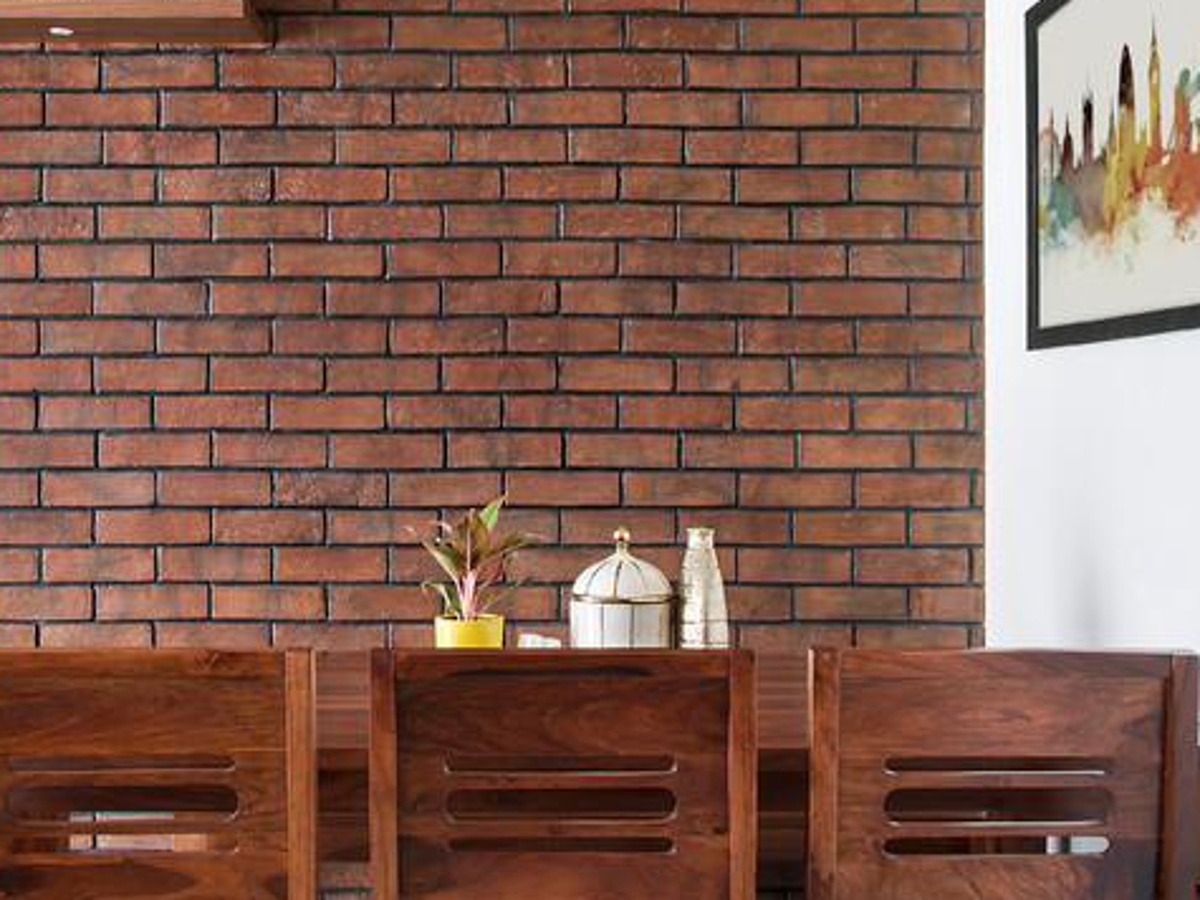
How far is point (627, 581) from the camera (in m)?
2.719
